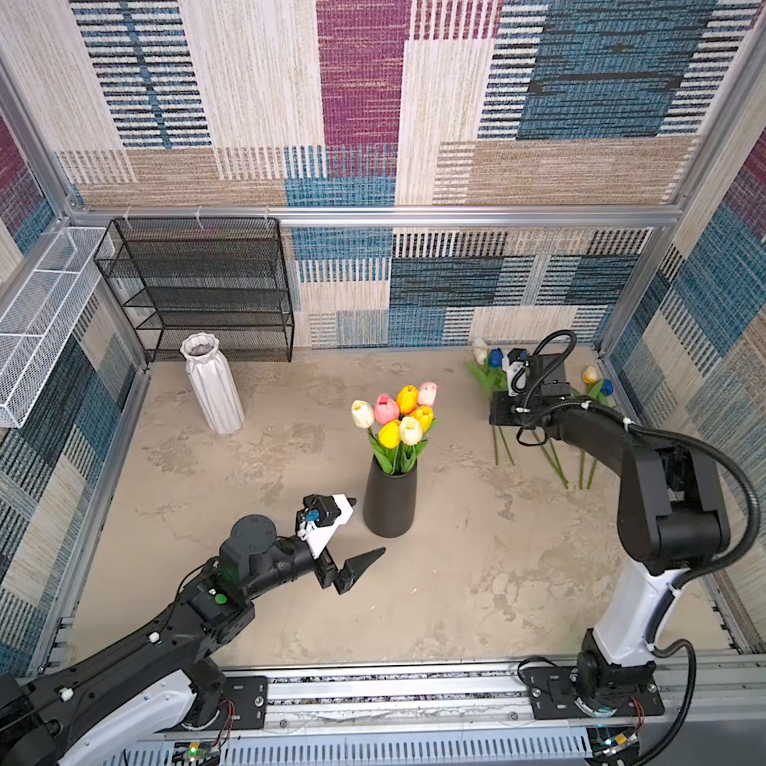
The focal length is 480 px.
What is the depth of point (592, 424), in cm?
65.6
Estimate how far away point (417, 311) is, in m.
1.209
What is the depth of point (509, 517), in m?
0.951
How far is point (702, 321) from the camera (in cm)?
94.0
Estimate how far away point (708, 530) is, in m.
0.522
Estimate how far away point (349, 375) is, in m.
1.188
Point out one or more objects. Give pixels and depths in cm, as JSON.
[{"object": "yellow orange tulip", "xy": [407, 396], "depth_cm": 72.2}, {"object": "black cylindrical vase", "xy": [395, 495], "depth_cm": 88.6}, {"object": "white ribbed ceramic vase", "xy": [230, 416], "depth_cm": 104.3}, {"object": "black wire shelf rack", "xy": [242, 303], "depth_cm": 117.3}]
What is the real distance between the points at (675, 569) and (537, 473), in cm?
47.2
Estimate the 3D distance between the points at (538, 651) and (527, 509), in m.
0.261
